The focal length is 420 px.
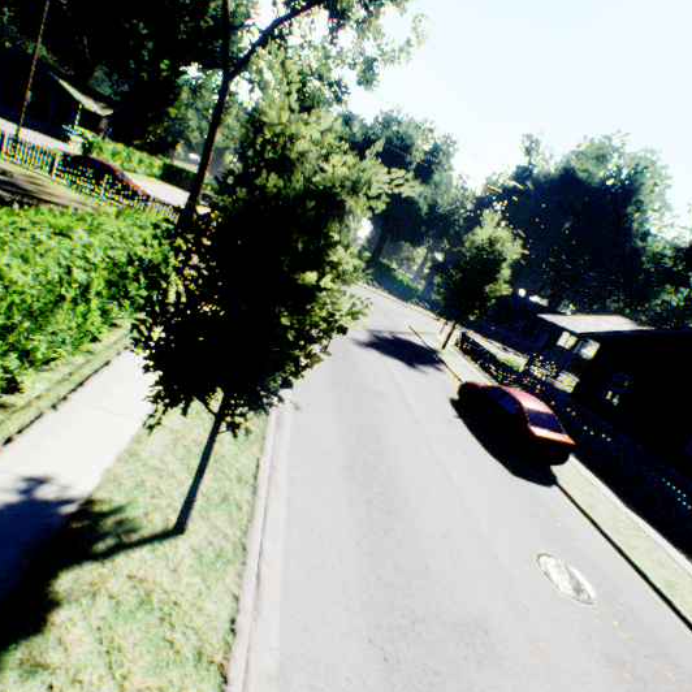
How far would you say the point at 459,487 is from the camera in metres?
9.37

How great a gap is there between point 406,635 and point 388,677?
0.66 m

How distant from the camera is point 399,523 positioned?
7.14 meters

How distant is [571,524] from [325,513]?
7055 millimetres

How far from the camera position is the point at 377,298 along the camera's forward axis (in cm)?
3746

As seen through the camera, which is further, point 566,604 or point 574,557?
point 574,557

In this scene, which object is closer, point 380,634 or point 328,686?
point 328,686

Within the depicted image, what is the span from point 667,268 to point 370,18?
3429 centimetres

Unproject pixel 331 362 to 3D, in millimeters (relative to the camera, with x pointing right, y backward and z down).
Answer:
(-454, -14066, 563)

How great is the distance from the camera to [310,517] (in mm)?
6377

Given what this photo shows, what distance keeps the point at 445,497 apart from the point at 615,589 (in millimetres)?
3748

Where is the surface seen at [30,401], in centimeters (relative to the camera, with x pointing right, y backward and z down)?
(-454, -622, 81)

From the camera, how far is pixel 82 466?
5.37 metres

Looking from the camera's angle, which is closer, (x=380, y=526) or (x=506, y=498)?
(x=380, y=526)

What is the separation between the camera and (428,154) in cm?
6227

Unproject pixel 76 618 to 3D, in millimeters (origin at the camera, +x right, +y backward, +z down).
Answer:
(-2349, -3720, 2390)

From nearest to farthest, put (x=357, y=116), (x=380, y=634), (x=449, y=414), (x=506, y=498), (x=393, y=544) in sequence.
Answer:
(x=380, y=634)
(x=393, y=544)
(x=506, y=498)
(x=449, y=414)
(x=357, y=116)

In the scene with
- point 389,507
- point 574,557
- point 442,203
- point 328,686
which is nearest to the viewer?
point 328,686

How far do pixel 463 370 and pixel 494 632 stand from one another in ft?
57.5

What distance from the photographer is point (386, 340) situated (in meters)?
21.6

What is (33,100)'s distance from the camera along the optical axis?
4897 centimetres

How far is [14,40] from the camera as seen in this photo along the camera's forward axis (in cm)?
7426

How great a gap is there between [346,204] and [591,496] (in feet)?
40.2
